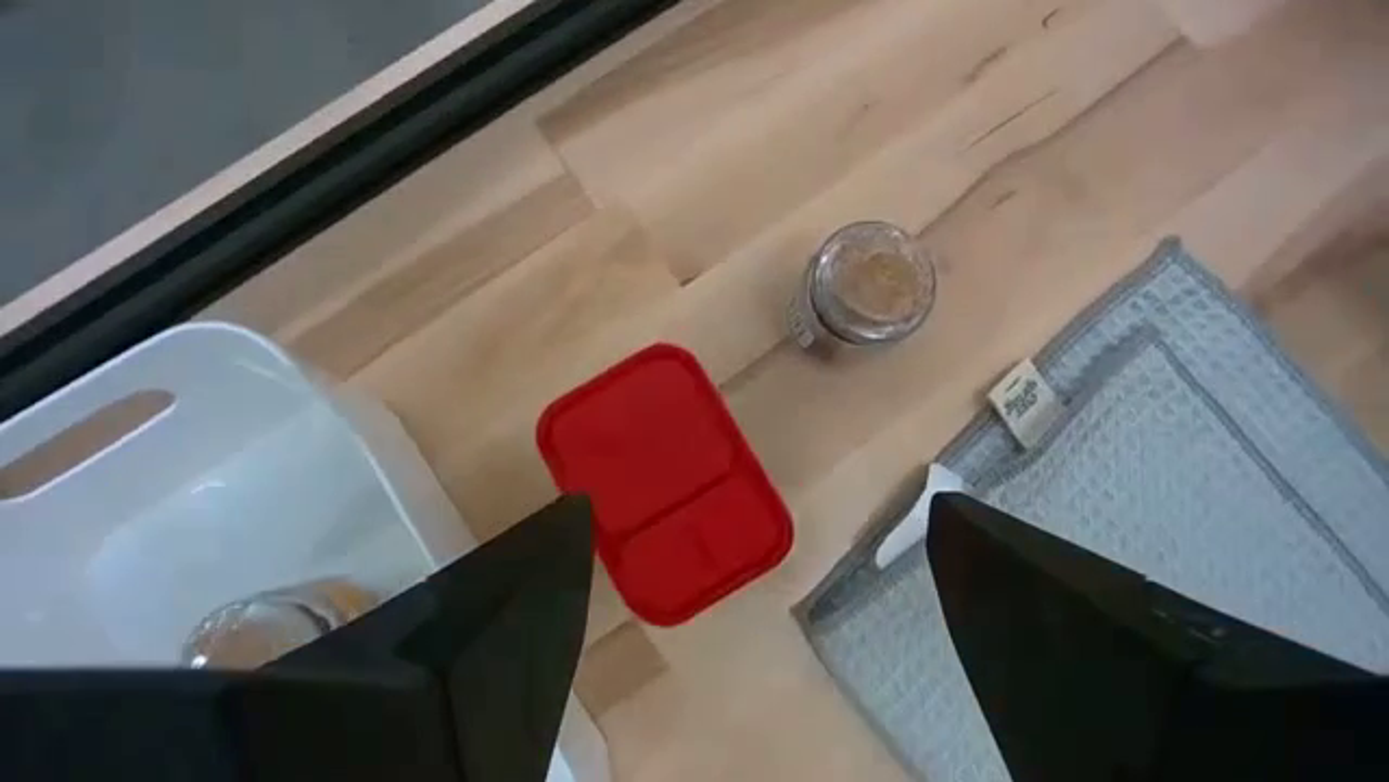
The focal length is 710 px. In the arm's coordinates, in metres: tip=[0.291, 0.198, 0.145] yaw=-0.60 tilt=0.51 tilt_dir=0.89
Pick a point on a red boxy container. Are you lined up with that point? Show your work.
Red boxy container: pixel (660, 478)
Where the gripper would land: (730, 517)
Offset right in the image ≈ -0.018 m
Offset up in the image ≈ 0.010 m
Image right, in the arm's axes = (cos(yaw), sin(yaw)) = (cos(-0.60), sin(-0.60)) = (0.825, -0.565)
Image up, in the arm's axes = (-sin(yaw), cos(yaw)) = (0.565, 0.825)
Move = offset right * image right + offset up * image up = -0.018 * (0.825, -0.565) + 0.010 * (0.565, 0.825) = (-0.009, 0.018) m
New position = tip + move = (0.291, 0.198) + (-0.009, 0.018) = (0.282, 0.216) m
Distance to move = sqrt((-0.009)^2 + 0.018^2) = 0.02012 m
Lined up (within 0.02 m)? 0.02012 >= 0.02, so no
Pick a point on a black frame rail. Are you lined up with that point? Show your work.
Black frame rail: pixel (326, 185)
Where the gripper would land: (730, 517)
Offset right in the image ≈ -0.140 m
Offset up in the image ≈ 0.118 m
Image right, in the arm's axes = (cos(yaw), sin(yaw)) = (cos(-0.60), sin(-0.60)) = (0.825, -0.565)
Image up, in the arm's axes = (-sin(yaw), cos(yaw)) = (0.565, 0.825)
Move = offset right * image right + offset up * image up = -0.140 * (0.825, -0.565) + 0.118 * (0.565, 0.825) = (-0.049, 0.176) m
New position = tip + move = (0.291, 0.198) + (-0.049, 0.176) = (0.242, 0.374) m
Distance to move = sqrt((-0.049)^2 + 0.176^2) = 0.183 m
Lined up (within 0.02 m)? 0.183 >= 0.02, so no
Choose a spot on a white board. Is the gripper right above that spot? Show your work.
White board: pixel (131, 470)
Where the gripper would land: (730, 517)
Offset right in the image ≈ -0.187 m
Offset up in the image ≈ 0.015 m
Image right, in the arm's axes = (cos(yaw), sin(yaw)) = (cos(-0.60), sin(-0.60)) = (0.825, -0.565)
Image up, in the arm's axes = (-sin(yaw), cos(yaw)) = (0.565, 0.825)
Move = offset right * image right + offset up * image up = -0.187 * (0.825, -0.565) + 0.015 * (0.565, 0.825) = (-0.146, 0.118) m
New position = tip + move = (0.291, 0.198) + (-0.146, 0.118) = (0.145, 0.316) m
Distance to move = sqrt((-0.146)^2 + 0.118^2) = 0.188 m
Lined up (within 0.02 m)? 0.188 >= 0.02, so no
